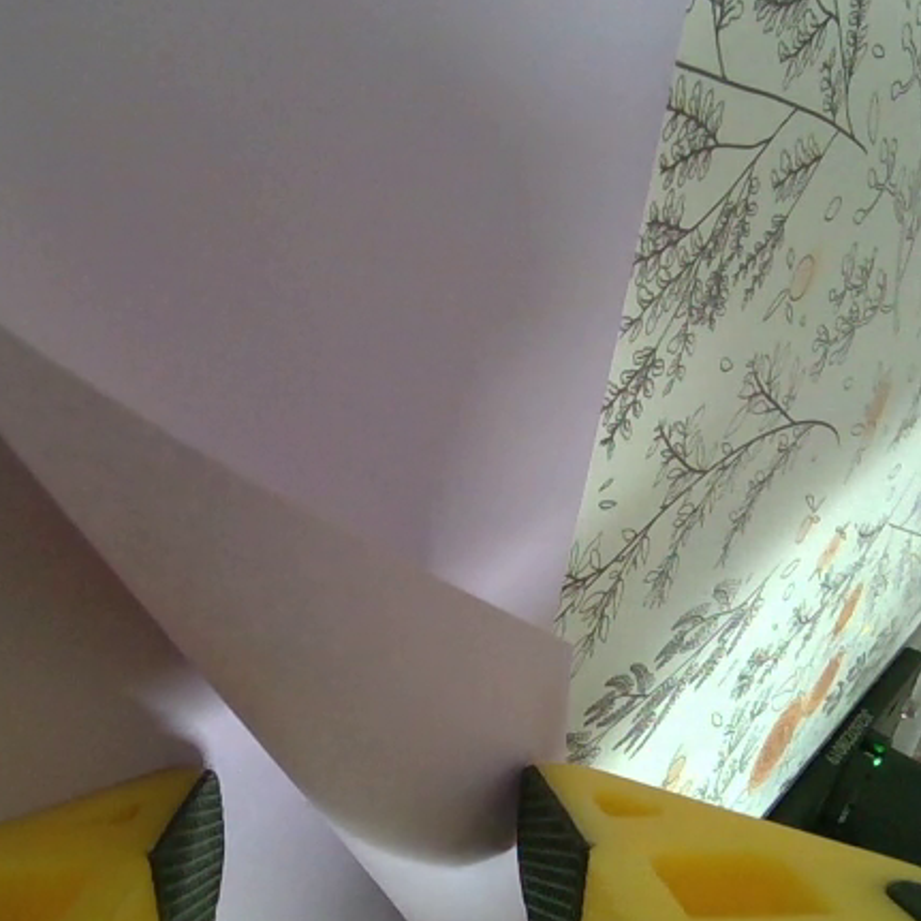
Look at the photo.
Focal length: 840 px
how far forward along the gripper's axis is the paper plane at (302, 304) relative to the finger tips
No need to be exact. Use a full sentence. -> Along the tool axis, the paper plane at (302, 304) sits beyond the tool tip by 1 centimetre.
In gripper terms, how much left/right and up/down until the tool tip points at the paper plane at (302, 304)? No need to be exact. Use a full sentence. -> For the TCP to aim directly at the paper plane at (302, 304), the required in-plane correction is 1 centimetre to the left and 5 centimetres up.
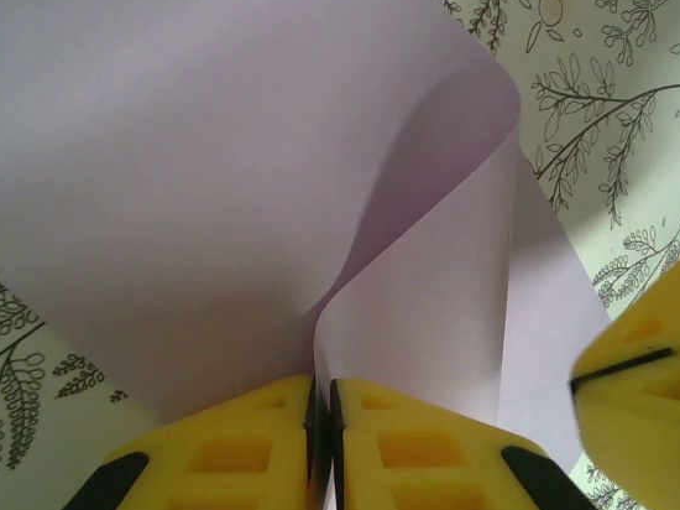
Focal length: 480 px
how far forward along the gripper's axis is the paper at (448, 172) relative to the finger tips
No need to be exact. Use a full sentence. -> Along the tool axis, the paper at (448, 172) sits beyond the tool tip by 3 centimetres.
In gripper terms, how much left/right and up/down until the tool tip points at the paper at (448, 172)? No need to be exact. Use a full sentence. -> For the TCP to aim directly at the paper at (448, 172), the required in-plane correction is 3 centimetres to the right and 3 centimetres up.
